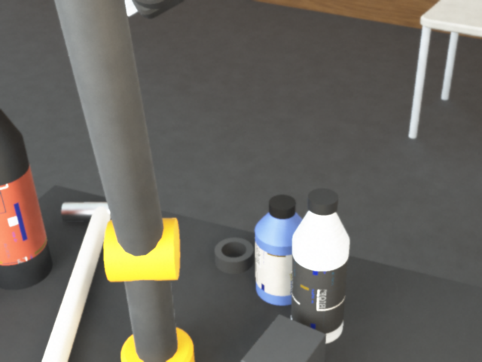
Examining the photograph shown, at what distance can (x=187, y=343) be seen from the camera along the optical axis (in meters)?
0.680

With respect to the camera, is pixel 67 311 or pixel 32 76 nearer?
pixel 67 311

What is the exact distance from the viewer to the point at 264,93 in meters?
2.834

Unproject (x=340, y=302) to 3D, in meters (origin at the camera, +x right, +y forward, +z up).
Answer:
(0.105, 0.699, -0.129)

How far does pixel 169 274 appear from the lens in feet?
1.928

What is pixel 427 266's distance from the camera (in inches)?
72.87

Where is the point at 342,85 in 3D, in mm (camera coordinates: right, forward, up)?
(445, 2884, 419)

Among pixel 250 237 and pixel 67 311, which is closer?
pixel 67 311

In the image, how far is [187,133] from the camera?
2549 millimetres

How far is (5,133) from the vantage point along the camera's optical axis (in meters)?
0.720

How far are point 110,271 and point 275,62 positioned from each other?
2630 millimetres

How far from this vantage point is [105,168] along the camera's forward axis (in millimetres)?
501

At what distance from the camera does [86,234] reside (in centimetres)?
86.8

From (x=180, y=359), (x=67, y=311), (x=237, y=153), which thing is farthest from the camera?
(x=237, y=153)

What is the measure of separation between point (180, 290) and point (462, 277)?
1.224 meters

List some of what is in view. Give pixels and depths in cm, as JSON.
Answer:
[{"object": "bottle", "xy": [276, 250], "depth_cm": 73.0}]

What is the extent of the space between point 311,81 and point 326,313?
2323 millimetres

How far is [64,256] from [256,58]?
2.430 metres
